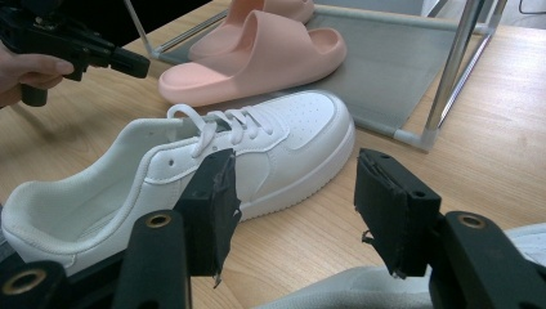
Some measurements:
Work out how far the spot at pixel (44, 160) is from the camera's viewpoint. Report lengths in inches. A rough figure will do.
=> approx. 14 inches
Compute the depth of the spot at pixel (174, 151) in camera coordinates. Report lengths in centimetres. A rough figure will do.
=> approx. 18 centimetres
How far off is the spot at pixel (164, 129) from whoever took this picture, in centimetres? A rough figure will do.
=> approx. 21 centimetres
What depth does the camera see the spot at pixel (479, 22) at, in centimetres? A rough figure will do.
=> approx. 40 centimetres
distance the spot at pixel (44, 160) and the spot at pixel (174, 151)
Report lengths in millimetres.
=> approx. 292 millimetres
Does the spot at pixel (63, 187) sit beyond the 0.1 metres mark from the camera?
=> yes
